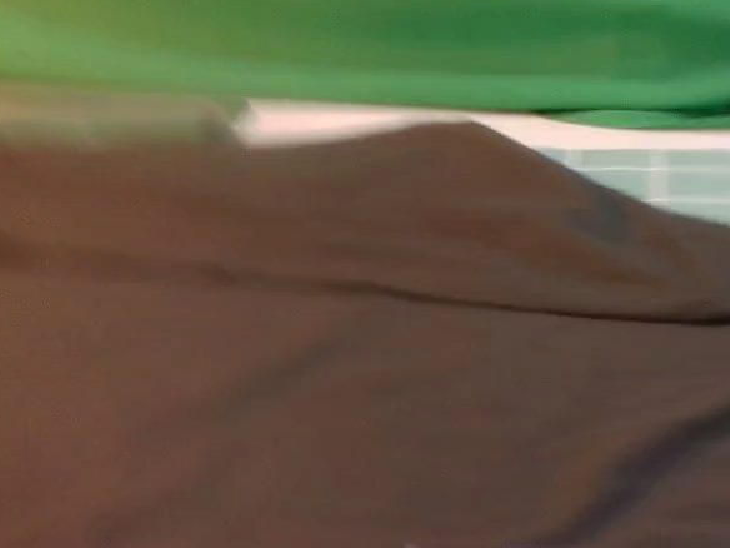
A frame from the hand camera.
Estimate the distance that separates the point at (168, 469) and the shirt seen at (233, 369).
64 mm
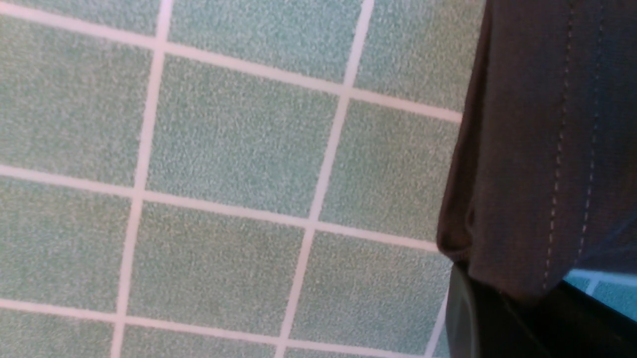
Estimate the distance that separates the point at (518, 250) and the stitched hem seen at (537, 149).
23 mm
